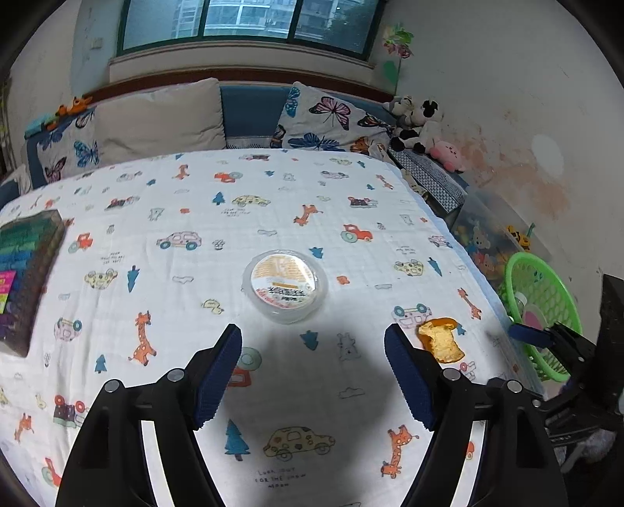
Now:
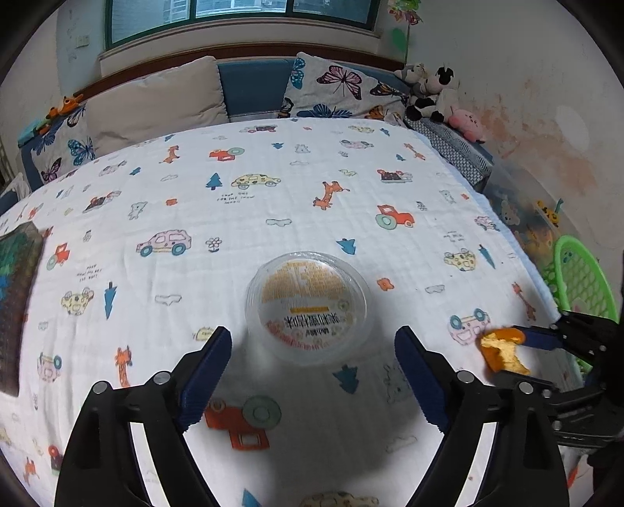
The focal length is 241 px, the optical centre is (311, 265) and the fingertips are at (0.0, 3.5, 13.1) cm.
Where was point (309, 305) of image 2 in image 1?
[285, 283]
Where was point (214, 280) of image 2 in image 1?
[218, 268]
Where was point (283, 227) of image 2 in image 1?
[270, 236]
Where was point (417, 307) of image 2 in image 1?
[367, 298]
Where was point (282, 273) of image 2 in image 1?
[267, 261]
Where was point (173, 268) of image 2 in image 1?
[187, 259]
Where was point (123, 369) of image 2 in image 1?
[142, 327]
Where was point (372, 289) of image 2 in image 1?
[332, 282]
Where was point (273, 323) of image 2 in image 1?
[261, 290]
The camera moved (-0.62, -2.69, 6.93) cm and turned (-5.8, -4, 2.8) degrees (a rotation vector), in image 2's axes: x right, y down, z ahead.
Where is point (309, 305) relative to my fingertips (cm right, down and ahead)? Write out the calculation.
In image 1: (285, 283)
Lens distortion: small
Corrected for the turn = (285, 283) rotated by (5.8, 4, -2.8) degrees = (302, 259)
Shift in y = 259 - 305 = -46 px
Pixels from centre = 259 - 265 = -6 px
Depth = (focal length * move down - pixels from centre * move ahead) / shift = (241 * (-2.69) - (-6) * 6.93) / (-46) = (-648.29 - (-41.58)) / (-46) = -606.71 / (-46) = 13.2 cm
Right of the camera = (x - centre x) * depth / focal length = (309 - 311) * 13.2 / 241 = -0.1 cm
Down from the camera = (y - centre y) * depth / focal length = (305 - 265) * 13.2 / 241 = 2.2 cm
From the fingertips = (right, down, depth) - fingertips = (-0.1, 2.2, 13.2) - (0.0, 3.5, 13.1) = (-0.1, -1.3, 0.1) cm
If I closed now, would that point be between the fingertips? maybe
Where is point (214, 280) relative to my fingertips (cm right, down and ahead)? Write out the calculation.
In image 1: (218, 268)
Lens distortion: small
Corrected for the turn = (218, 268) rotated by (5.8, 4, -2.8) degrees = (236, 248)
Shift in y = 248 - 280 = -32 px
Pixels from centre = 248 - 265 = -17 px
Depth = (focal length * move down - pixels from centre * move ahead) / shift = (241 * (-2.69) - (-17) * 6.93) / (-32) = (-648.29 - (-117.81)) / (-32) = -530.48 / (-32) = 16.6 cm
Right of the camera ~ -7.1 cm
Down from the camera ~ 1.1 cm
From the fingertips = (right, down, depth) - fingertips = (-7.1, 1.1, 16.6) - (0.0, 3.5, 13.1) = (-7.1, -2.4, 3.5) cm
If I closed now, would that point be between the fingertips? no
